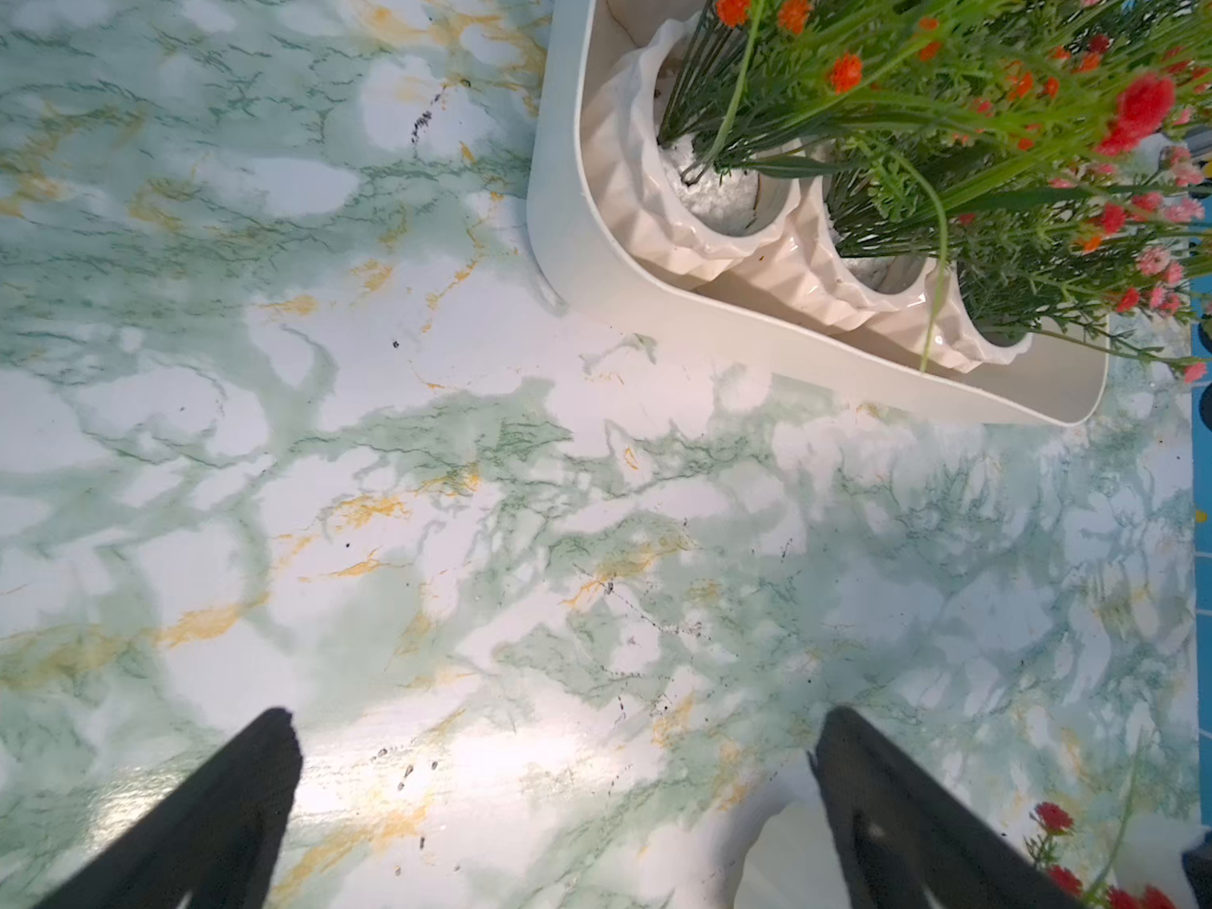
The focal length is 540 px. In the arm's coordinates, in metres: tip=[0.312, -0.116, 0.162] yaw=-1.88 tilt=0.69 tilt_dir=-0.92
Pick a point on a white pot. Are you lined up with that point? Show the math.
White pot: pixel (685, 252)
Spot straight below the gripper: (397, 588)
Offset right in the picture ≈ 0.095 m
Offset up in the picture ≈ 0.125 m
Picture right, in the arm's axes = (cos(yaw), sin(yaw)) = (cos(-1.88), sin(-1.88)) = (-0.304, -0.953)
Picture up, in the arm's axes = (-sin(yaw), cos(yaw)) = (0.953, -0.304)
Move = offset right × picture right + offset up × picture up = 0.095 × (-0.304, -0.953) + 0.125 × (0.953, -0.304) = (0.090, -0.129) m
New position = tip + move = (0.312, -0.116) + (0.090, -0.129) = (0.402, -0.245) m
Length of the move = √(0.090² + (-0.129)²) = 0.157 m
Lined up (within 0.02 m)? 0.157 ≥ 0.02, so no
